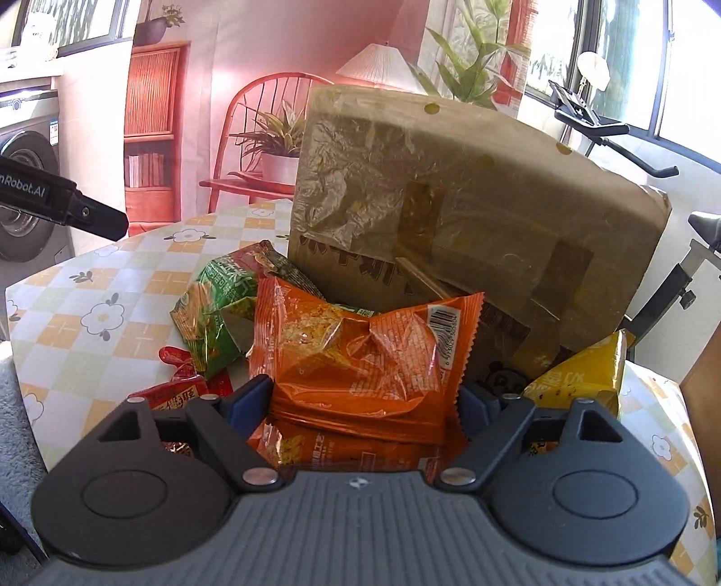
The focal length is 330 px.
The picture puts the green chip bag at (x=216, y=311) at a depth of 25.5 cm.
From the lens, the yellow bag at (x=581, y=379) is about 16.1 cm away.
The z-distance from the camera to the spot at pixel (x=583, y=79) is 110.3 cm.
In the real scene, the green chip bag at (x=216, y=311) and the spot at pixel (x=327, y=333) are separated by 15.5 cm, point to point.
From where the picture was taken, the orange chip bag at (x=361, y=356) is about 13.4 cm away.
Straight-line distance, the cardboard box at (x=473, y=203) to the spot at pixel (x=583, y=79): 168.6 cm.
